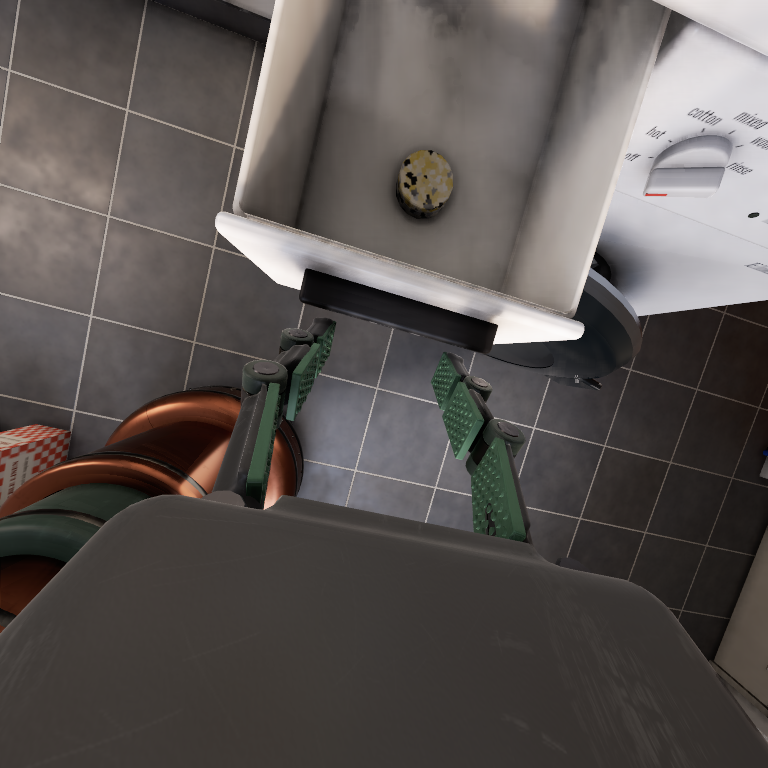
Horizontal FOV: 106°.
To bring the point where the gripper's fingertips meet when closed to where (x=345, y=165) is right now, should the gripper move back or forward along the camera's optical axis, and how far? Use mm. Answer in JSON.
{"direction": "forward", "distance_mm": 52}

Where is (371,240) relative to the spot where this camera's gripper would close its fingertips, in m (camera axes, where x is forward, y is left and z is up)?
(0.060, 0.011, 0.105)

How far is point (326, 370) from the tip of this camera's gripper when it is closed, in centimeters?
81.0

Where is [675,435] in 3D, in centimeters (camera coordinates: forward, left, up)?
(111.7, -113.7, -20.1)

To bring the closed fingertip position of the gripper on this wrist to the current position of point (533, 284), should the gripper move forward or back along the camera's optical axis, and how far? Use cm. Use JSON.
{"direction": "forward", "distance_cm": 3.1}

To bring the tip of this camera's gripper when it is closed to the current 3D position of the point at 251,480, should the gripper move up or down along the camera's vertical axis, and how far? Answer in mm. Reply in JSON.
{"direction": "down", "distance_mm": 33}

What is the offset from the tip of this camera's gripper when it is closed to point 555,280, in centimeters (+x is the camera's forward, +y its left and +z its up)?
(0.8, -10.5, 5.4)

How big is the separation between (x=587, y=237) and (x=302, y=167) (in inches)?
7.62

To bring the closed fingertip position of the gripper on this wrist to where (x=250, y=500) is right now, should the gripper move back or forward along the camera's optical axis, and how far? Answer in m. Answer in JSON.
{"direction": "back", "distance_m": 0.101}

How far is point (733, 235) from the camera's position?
265 mm

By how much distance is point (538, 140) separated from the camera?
9.23 inches

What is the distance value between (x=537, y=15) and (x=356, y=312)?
0.952ft

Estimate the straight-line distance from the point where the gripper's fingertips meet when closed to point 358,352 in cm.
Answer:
80.0

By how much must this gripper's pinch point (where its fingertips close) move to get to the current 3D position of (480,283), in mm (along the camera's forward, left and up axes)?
(73, -81, 75)

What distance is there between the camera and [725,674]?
120.5 centimetres

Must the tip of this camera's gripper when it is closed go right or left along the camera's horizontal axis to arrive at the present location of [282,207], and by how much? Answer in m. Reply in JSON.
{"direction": "left", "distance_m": 0.068}

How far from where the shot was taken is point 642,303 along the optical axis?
479 mm

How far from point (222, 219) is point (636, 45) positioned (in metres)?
0.244

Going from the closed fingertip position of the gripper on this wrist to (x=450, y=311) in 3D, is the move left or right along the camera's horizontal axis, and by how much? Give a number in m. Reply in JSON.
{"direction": "right", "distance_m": 0.037}

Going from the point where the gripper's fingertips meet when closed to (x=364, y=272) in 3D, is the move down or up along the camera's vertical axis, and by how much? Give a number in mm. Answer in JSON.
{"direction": "up", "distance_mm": 43}
